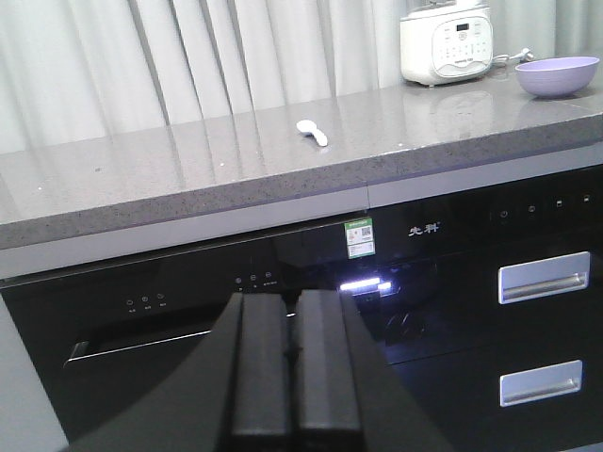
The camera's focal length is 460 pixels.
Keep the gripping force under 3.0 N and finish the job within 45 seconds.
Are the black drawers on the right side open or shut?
They are shut.
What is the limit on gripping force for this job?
Under 3.0 N
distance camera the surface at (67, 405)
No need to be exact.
80 centimeters
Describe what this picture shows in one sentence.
A gripper reaches toward a kitchen counter with a white appliance, a purple bowl and a small white object on top, above glossy black cabinet fronts.
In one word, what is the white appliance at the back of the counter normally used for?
Cooking
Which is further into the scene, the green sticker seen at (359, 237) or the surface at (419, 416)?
The green sticker seen at (359, 237)
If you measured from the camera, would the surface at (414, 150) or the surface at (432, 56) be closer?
The surface at (414, 150)
